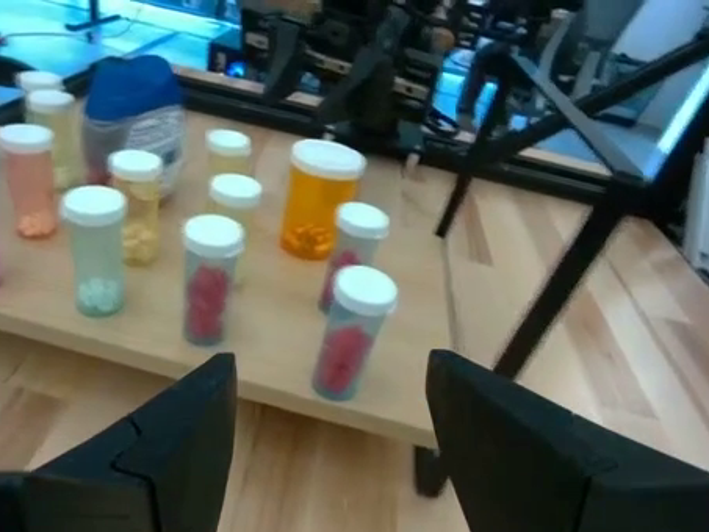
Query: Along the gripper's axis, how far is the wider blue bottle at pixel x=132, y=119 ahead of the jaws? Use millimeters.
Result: That'd be 219 millimeters.
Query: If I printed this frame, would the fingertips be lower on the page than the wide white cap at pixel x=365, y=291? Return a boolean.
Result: True.
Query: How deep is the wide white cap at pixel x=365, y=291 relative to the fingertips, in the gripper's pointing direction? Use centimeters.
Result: The wide white cap at pixel x=365, y=291 is 9.6 centimeters ahead.
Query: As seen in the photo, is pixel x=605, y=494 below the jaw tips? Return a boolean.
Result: True.
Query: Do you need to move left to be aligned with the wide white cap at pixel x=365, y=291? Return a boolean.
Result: False
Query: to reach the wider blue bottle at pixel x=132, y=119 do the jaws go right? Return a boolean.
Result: False
